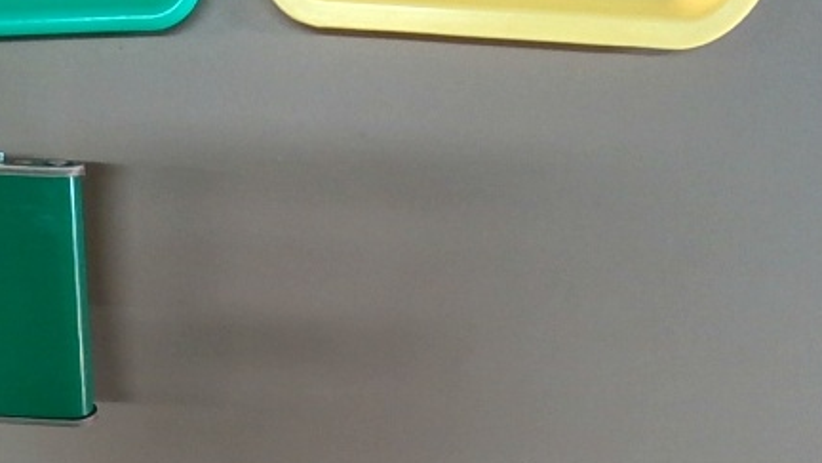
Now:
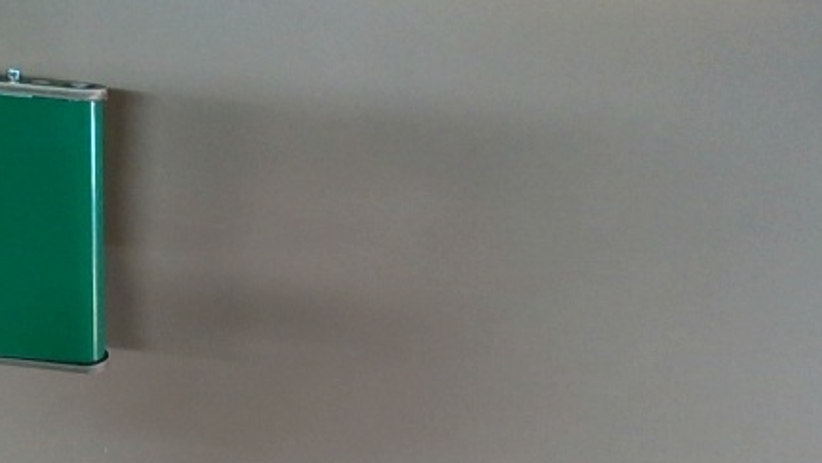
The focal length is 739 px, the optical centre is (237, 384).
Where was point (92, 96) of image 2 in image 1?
[71, 172]
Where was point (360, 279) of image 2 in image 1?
[331, 325]
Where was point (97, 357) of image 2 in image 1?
[87, 411]
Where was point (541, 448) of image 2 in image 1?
out of view
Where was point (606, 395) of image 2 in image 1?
[571, 421]
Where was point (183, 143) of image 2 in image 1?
[158, 209]
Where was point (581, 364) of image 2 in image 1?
[545, 394]
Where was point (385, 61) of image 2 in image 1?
[339, 127]
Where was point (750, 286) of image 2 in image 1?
[694, 313]
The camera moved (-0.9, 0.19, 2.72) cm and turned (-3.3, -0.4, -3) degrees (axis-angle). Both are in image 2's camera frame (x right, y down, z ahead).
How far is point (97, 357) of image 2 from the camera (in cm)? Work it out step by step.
In image 1: (87, 411)
Lens distortion: small
Without the rotation = (87, 411) rotated by (3.3, 0.4, 3) degrees = (92, 361)
Parallax in x = 92 - 97 = -5 px, too small to triangulate
Depth by eye ≈ 44.1 cm
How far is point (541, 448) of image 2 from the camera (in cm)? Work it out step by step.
In image 1: out of view, so can't triangulate
Depth by eye ≈ 52.3 cm
